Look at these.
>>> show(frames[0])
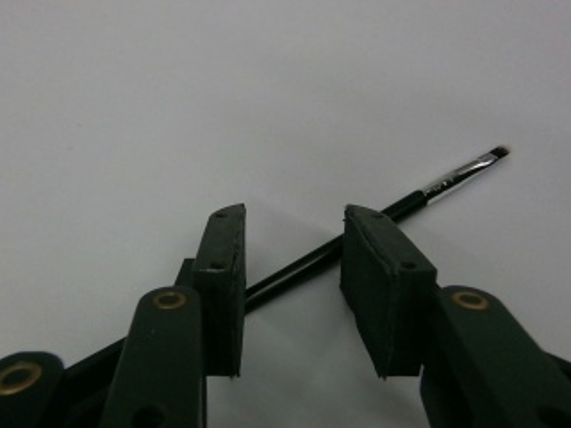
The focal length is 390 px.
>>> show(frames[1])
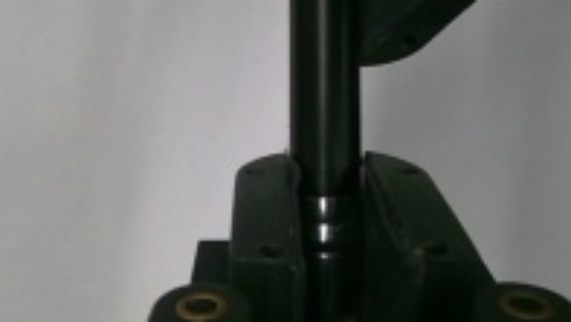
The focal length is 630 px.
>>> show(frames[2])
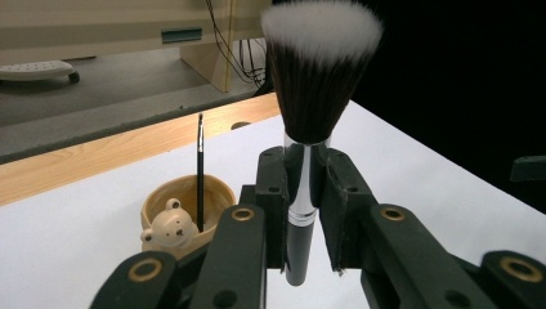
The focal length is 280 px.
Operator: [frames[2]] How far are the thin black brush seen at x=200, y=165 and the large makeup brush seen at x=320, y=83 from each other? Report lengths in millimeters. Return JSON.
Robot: {"value_mm": 204}
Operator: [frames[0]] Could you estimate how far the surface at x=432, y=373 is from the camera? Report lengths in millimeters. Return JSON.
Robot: {"value_mm": 70}
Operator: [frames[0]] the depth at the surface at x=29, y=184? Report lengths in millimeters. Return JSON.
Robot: {"value_mm": 119}
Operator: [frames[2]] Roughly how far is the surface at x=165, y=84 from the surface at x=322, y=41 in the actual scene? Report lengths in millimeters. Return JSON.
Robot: {"value_mm": 1865}
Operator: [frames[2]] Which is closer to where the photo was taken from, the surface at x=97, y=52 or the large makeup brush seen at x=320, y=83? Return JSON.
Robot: {"value": "large makeup brush seen at x=320, y=83"}
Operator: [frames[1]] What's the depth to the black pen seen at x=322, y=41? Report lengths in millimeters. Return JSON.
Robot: {"value_mm": 90}
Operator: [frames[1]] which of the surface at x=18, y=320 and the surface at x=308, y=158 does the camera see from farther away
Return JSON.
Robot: {"value": "surface at x=18, y=320"}
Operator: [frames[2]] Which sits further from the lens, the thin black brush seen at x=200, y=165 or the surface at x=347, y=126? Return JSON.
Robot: {"value": "surface at x=347, y=126"}
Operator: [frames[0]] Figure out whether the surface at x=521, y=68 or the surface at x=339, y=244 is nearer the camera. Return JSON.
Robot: {"value": "surface at x=339, y=244"}
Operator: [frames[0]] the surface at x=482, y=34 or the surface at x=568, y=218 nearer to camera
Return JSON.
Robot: {"value": "surface at x=568, y=218"}
